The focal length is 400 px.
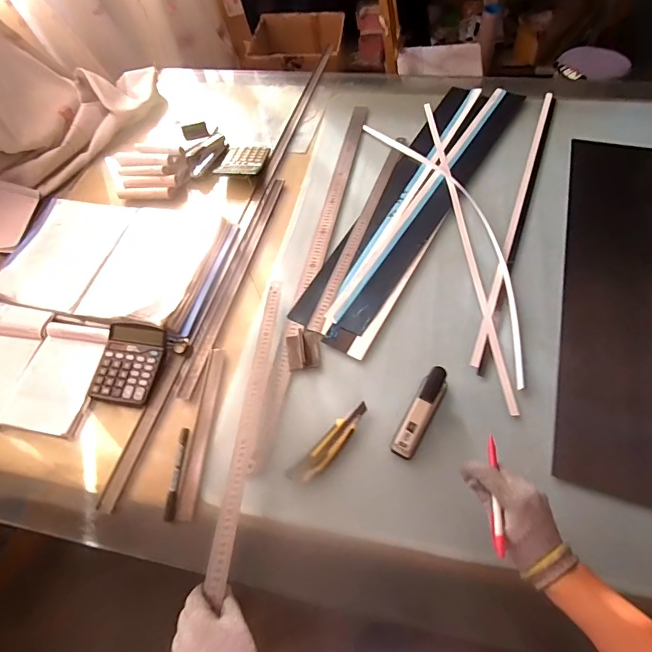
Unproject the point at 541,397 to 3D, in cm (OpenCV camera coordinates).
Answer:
(35.5, 11.7, 66.2)

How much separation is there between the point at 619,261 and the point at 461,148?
1.414 feet

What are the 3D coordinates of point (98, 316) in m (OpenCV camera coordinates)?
(-0.446, -0.019, 0.789)

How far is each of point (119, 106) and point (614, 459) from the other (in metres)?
1.426

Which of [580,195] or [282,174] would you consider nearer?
[580,195]

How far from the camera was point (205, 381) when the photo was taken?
72.0cm

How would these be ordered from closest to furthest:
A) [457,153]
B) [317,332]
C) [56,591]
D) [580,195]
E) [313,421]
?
[313,421] < [317,332] < [580,195] < [457,153] < [56,591]

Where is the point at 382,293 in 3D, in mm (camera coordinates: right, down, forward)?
(110, -63, 788)

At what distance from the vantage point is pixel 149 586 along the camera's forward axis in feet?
3.862

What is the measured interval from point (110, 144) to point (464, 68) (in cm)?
147.4

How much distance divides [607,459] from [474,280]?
0.387 m

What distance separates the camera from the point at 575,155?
933 mm

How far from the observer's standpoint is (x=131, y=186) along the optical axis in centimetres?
94.8

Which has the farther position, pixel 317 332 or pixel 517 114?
pixel 517 114

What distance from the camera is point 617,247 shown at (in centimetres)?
80.1

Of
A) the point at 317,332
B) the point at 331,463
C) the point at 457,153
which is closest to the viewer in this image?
the point at 331,463

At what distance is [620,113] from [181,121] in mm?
1135

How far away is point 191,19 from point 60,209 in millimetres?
1332

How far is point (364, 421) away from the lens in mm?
656

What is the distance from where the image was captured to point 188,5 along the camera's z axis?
1722 millimetres

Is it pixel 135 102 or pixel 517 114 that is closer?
pixel 517 114

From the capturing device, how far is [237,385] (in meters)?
0.728

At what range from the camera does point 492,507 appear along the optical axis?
464 mm
